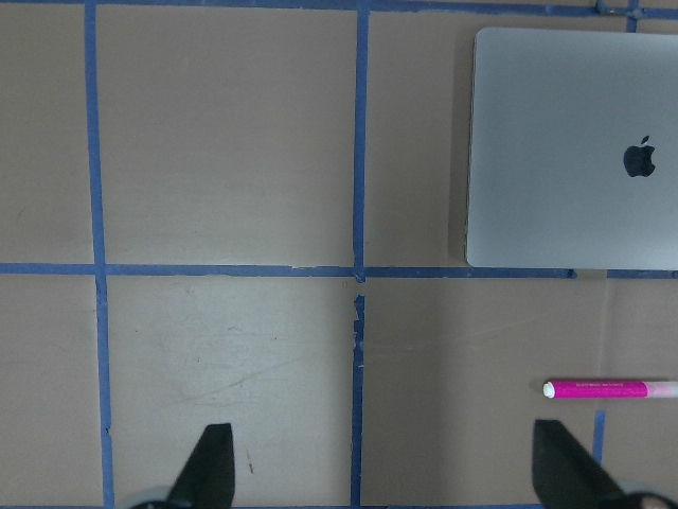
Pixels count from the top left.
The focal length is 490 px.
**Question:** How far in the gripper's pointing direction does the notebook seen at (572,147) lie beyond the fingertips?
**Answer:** 0.303 m

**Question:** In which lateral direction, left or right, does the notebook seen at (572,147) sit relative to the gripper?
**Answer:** Right

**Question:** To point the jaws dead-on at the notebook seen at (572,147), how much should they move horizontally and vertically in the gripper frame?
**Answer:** Right by 0.195 m and up by 0.123 m

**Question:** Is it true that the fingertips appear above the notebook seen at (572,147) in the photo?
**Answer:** No

